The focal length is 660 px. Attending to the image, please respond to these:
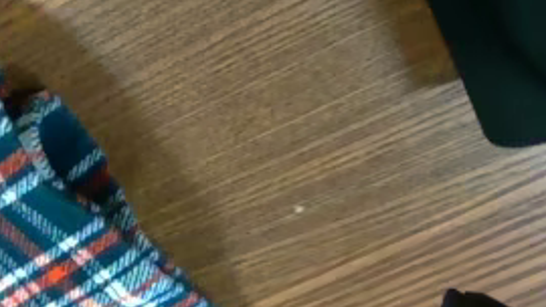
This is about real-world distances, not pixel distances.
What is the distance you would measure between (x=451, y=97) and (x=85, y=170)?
0.357 feet

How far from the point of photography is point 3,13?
17.2 centimetres

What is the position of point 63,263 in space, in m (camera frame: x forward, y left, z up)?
(0.188, 0.061, -0.033)

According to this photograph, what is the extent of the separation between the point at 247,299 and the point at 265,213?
0.115 feet

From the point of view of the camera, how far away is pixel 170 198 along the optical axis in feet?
0.684

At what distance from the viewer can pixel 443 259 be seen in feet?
0.755

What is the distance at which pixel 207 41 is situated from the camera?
18.4 cm

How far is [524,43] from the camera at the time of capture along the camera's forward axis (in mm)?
141

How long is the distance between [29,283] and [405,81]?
0.126 m

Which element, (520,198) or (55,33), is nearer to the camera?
(55,33)

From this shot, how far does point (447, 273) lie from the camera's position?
0.233 metres

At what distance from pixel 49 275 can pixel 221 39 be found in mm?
86

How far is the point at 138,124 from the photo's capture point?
19.4 cm

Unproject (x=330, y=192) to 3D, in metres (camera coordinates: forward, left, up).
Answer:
(0.213, -0.016, -0.012)

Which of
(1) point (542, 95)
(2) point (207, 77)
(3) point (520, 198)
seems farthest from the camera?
(3) point (520, 198)

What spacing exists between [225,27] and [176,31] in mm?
14

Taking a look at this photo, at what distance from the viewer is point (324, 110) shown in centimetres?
19.9

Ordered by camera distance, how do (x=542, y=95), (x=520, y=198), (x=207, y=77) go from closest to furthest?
(x=542, y=95) < (x=207, y=77) < (x=520, y=198)

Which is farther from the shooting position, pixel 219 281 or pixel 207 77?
pixel 219 281

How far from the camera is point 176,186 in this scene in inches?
8.12

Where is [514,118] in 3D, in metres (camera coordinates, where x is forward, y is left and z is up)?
(0.175, -0.057, 0.009)

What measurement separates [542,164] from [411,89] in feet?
0.157
